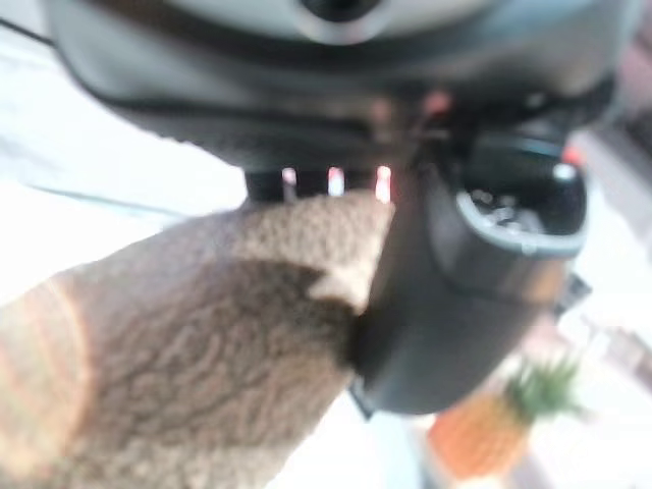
From the lens, pixel <267, 295> is about 8.6 centimetres away.
The distance of pixel <267, 295> from pixel <397, 205> is about 4.4 centimetres.
Depth comparison of pixel <321, 286> and pixel <387, 267>: the farther is pixel <321, 286>.
The estimated depth of pixel <397, 205> from the camera is 6.6 centimetres.
Looking through the camera, pixel <51, 312> is about 6.9 centimetres away.
